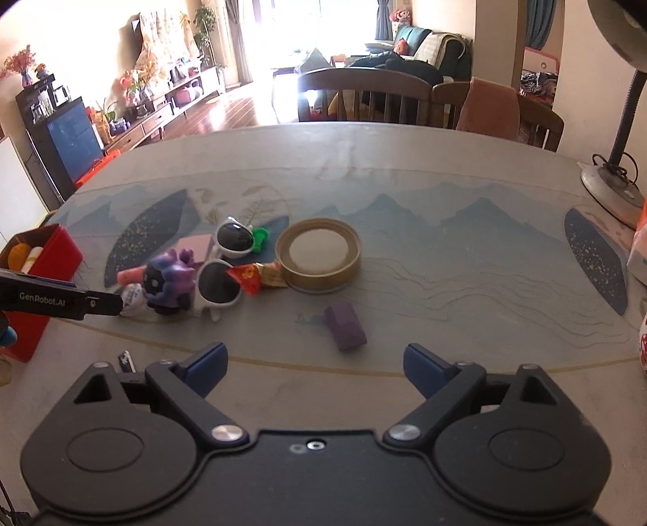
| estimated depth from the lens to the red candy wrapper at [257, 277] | 252 millimeters |
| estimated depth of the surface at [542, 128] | 686 millimeters |
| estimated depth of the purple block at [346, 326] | 221 millimeters |
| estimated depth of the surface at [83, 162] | 1691 millimeters |
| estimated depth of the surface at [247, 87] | 3840 millimeters |
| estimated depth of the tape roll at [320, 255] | 266 millimeters |
